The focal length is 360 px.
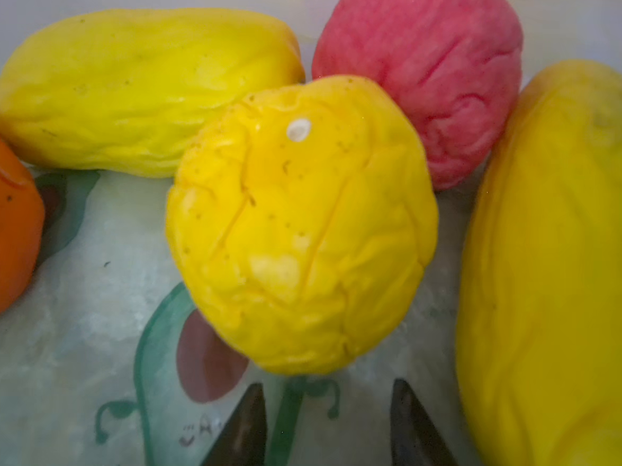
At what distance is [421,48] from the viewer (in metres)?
0.089

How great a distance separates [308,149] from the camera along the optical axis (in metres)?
0.072

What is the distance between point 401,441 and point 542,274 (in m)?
0.047

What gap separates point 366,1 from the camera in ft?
0.307

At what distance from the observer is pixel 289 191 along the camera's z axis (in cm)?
7.1

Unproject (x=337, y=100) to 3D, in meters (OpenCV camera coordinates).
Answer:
(0.006, -0.028, 0.076)

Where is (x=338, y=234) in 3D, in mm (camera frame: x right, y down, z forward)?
(6, 0, 70)

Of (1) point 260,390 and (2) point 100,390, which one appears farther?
(2) point 100,390

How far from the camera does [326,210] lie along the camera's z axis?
7.0 cm

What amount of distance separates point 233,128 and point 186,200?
1.8 cm

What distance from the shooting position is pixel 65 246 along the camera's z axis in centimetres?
14.1

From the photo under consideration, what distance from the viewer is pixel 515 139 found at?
9.5 cm

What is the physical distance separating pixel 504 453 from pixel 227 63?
0.115 m

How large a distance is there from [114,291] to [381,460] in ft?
0.332

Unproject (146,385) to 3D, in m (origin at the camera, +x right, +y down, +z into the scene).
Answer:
(-0.050, 0.043, 0.117)

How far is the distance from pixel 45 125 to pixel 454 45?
0.132 m

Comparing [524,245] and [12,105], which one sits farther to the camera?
[12,105]

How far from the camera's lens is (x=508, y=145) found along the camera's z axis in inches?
3.81

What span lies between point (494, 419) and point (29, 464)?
0.127 metres

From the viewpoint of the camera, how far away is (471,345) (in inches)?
3.40

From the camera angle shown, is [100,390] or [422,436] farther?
[100,390]
